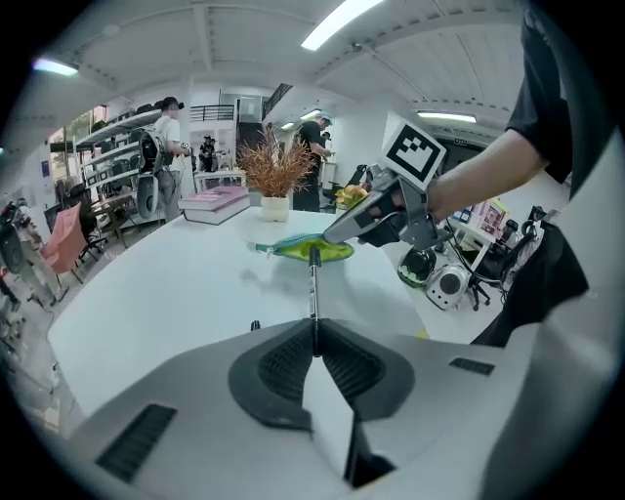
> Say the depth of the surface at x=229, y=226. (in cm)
40.8 centimeters.
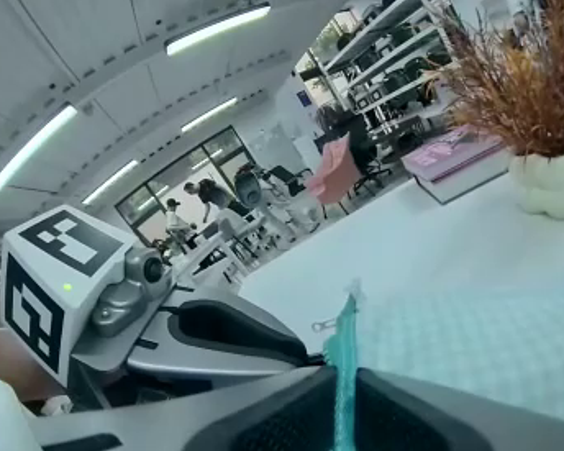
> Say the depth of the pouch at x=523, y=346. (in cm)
11.5 centimeters.
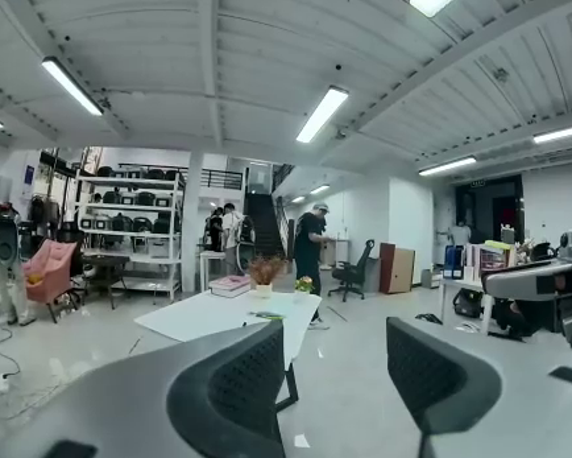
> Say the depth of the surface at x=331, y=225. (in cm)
489.8 centimeters.
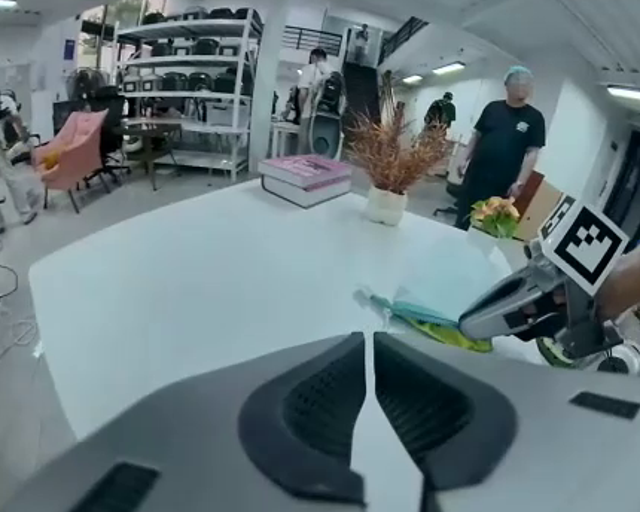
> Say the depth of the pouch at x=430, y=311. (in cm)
25.9 centimeters.
